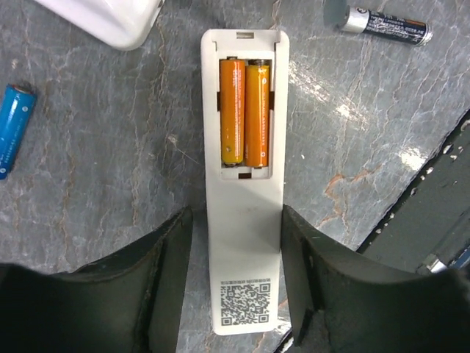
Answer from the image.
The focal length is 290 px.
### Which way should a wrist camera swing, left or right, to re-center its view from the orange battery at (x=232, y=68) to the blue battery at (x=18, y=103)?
Left.

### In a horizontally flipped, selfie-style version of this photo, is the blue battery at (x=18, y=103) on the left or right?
Right.

